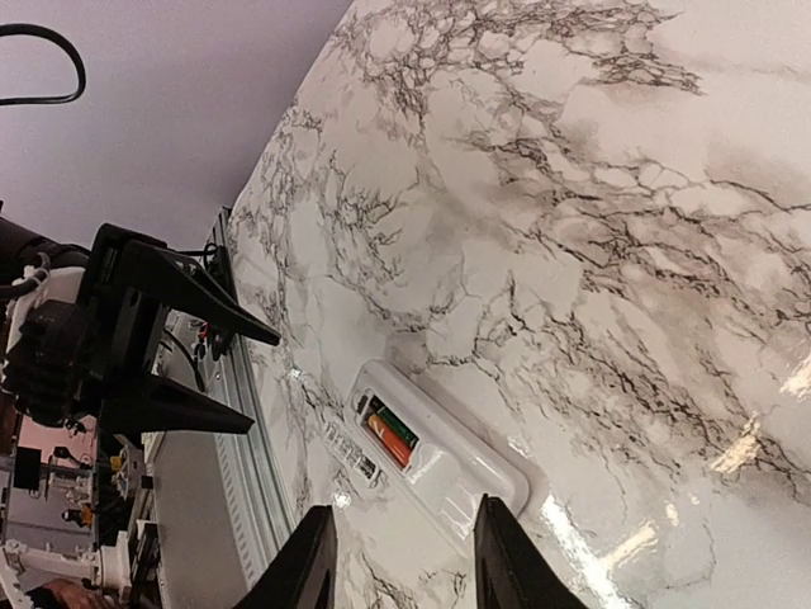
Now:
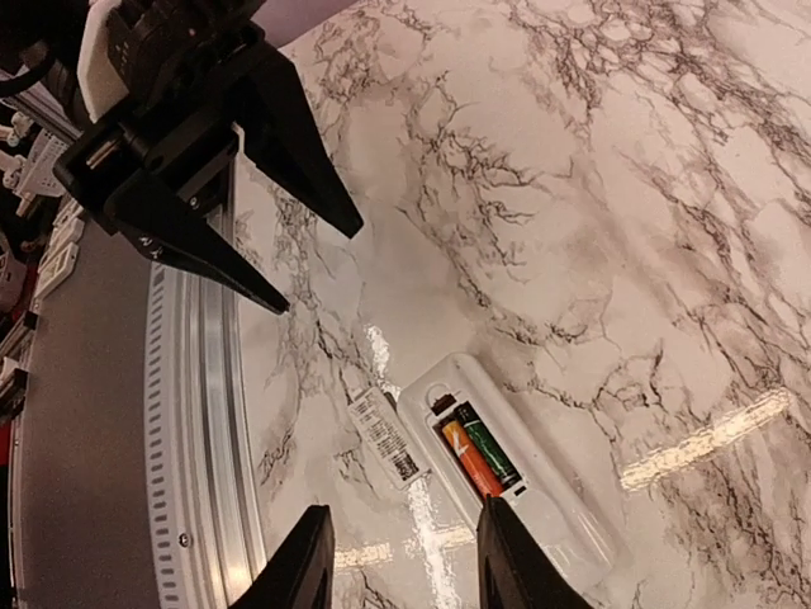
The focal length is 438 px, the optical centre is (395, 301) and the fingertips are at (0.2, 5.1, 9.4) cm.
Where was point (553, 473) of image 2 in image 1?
[445, 426]
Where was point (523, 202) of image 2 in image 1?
[394, 223]
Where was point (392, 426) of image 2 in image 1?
[351, 440]
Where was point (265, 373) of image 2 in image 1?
[284, 439]
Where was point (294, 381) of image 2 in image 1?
[300, 435]
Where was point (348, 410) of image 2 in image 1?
[331, 440]
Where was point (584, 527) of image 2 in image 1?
[479, 461]
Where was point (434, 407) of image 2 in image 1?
[358, 410]
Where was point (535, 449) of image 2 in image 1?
[428, 411]
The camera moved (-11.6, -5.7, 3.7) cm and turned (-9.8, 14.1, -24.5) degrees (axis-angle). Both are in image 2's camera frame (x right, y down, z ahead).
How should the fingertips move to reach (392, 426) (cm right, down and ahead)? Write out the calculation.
Match in image 1: (351, 440)
Lens distortion: small
With the camera's turn undone = (351, 440) rotated by (9.8, -14.1, 24.5) degrees = (202, 315)
Parallax in x = 202 - 392 = -190 px
Pixels from centre = 202 - 395 = -193 px
Depth = (focal length · move right - pixels from centre · move ahead) / parallax = (438 · (-11.6) - (-193) · 3.7) / (-190) = (-5080.8 - (-714.1)) / (-190) = -4366.7 / (-190) = 23.0 cm
Right of the camera ≈ -0.2 cm
Down from the camera ≈ 6.8 cm
Offset = (right, down, depth) - fingertips = (-0.2, 6.8, 23.0) - (0.2, 5.1, 9.4) = (-0.4, 1.7, 13.6) cm
If I closed now, would that point be between the fingertips? no
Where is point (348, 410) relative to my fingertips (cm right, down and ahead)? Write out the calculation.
Match in image 1: (331, 440)
Lens distortion: small
With the camera's turn undone = (331, 440) rotated by (9.8, -14.1, 24.5) degrees = (181, 307)
Parallax in x = 181 - 348 = -167 px
Pixels from centre = 181 - 395 = -214 px
Depth = (focal length · move right - pixels from centre · move ahead) / parallax = (438 · (-11.6) - (-214) · 3.7) / (-167) = (-5080.8 - (-791.8)) / (-167) = -4289 / (-167) = 25.7 cm
Right of the camera = (x - centre x) · depth / focal length = (348 - 395) · 25.7 / 438 = -2.8 cm
Down from the camera = (y - centre y) · depth / focal length = (410 - 301) · 25.7 / 438 = 6.4 cm
Offset = (right, down, depth) - fingertips = (-2.8, 6.4, 25.7) - (0.2, 5.1, 9.4) = (-3.0, 1.3, 16.3) cm
If I closed now, would that point be between the fingertips? no
